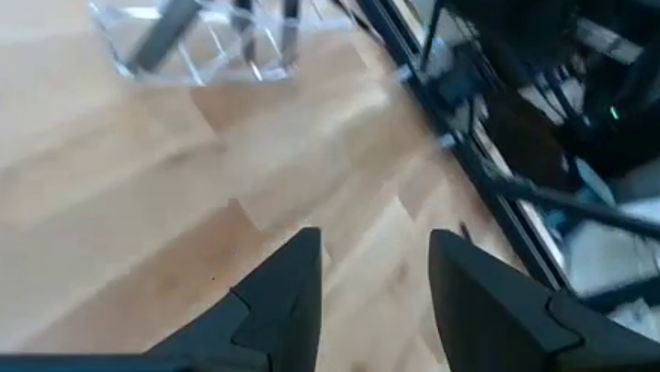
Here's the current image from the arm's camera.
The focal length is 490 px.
**Check which of the point at 535,58 and the point at 289,151 is farther from the camera. Return JSON.**
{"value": "point at 289,151"}

**Is the point at 197,285 further away from the camera than the point at 346,130? Return JSON.**
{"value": false}

**distance from camera to the point at 263,121, in millimetres? Return JSON.**
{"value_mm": 389}

**Which of the point at 313,310 and the point at 407,155 is the camera farther from? Return JSON.**
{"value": "point at 407,155"}

